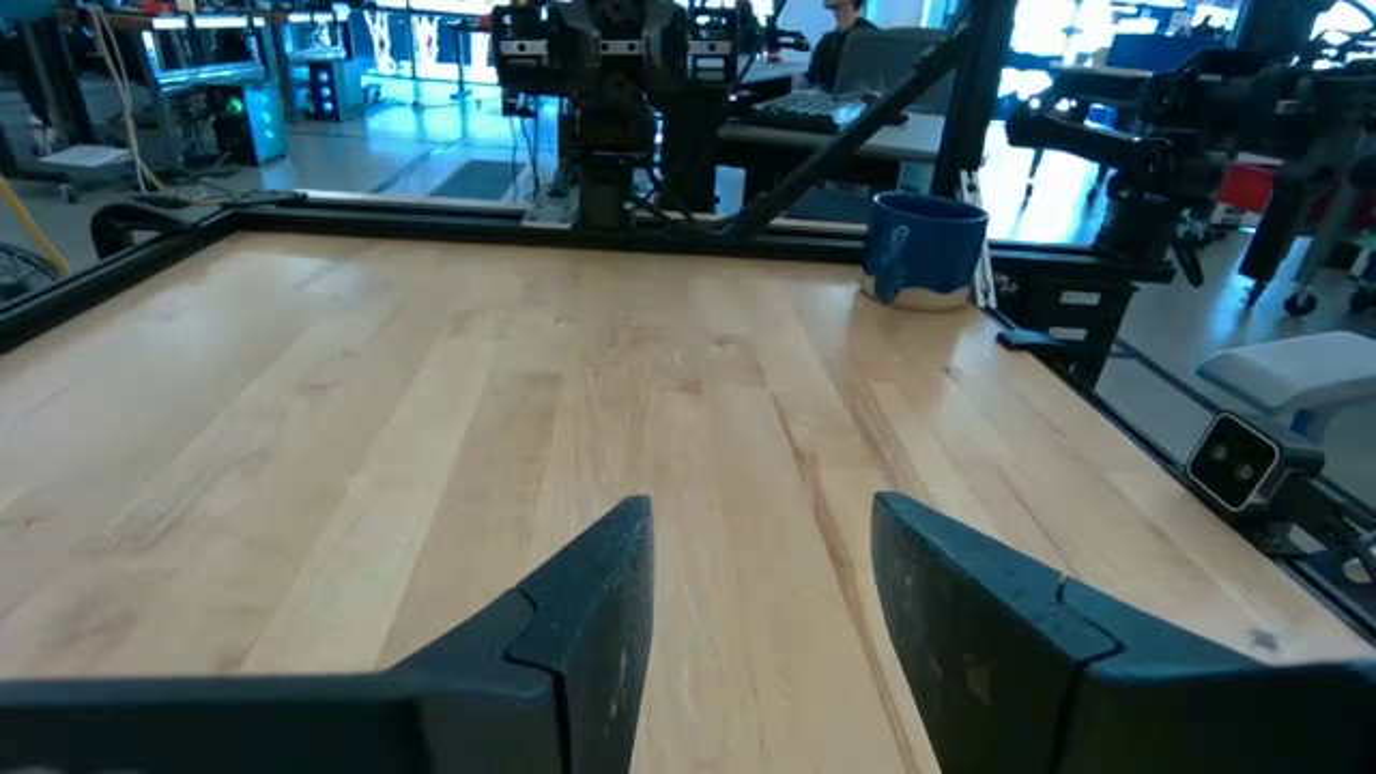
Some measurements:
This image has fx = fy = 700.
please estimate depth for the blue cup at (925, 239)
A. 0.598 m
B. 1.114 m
A.
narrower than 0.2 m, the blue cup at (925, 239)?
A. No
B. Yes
B.
